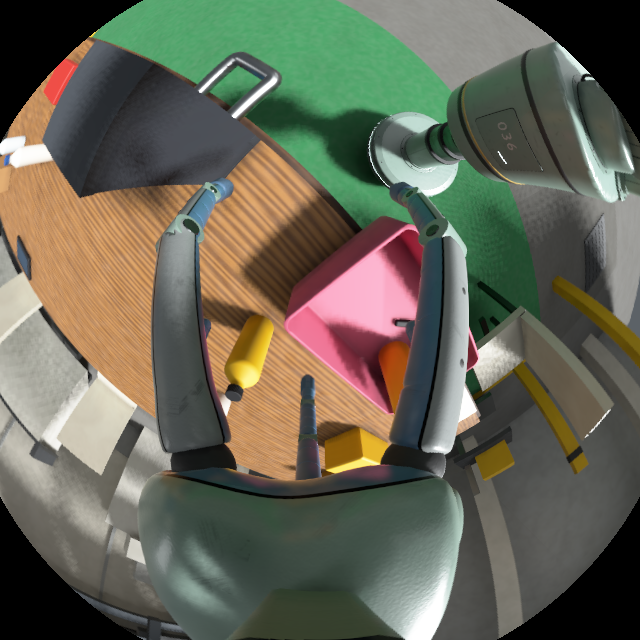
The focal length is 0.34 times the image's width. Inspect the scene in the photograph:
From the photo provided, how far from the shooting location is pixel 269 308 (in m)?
0.568

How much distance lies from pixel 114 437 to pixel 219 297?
188.2cm

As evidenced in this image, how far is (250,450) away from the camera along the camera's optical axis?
1.030 m

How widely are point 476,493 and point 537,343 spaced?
1804 mm

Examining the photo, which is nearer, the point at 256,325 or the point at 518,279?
the point at 256,325

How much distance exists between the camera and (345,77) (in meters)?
0.664

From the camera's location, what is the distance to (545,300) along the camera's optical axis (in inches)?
53.08

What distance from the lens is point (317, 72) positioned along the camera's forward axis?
25.47 inches

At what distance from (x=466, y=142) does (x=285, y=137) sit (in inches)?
37.90

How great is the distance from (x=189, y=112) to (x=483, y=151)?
1.721 ft

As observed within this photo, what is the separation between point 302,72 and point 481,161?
1145mm

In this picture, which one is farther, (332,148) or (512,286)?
(512,286)

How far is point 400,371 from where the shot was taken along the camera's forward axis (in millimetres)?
510

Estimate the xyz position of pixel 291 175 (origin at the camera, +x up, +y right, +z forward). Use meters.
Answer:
(0.308, -0.061, 0.398)

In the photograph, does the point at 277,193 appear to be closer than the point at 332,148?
Yes

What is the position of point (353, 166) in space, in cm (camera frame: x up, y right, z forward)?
(81.9, 17.9, 97.0)

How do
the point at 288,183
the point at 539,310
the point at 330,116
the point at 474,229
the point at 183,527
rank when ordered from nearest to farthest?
1. the point at 183,527
2. the point at 288,183
3. the point at 330,116
4. the point at 474,229
5. the point at 539,310

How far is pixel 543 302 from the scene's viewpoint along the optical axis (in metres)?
1.361

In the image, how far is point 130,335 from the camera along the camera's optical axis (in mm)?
626

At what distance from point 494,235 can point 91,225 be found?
2110 millimetres

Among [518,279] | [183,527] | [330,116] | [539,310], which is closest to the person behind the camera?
[183,527]

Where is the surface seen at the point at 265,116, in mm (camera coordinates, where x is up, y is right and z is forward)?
(1096, -294, 801)

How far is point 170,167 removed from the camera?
204 mm
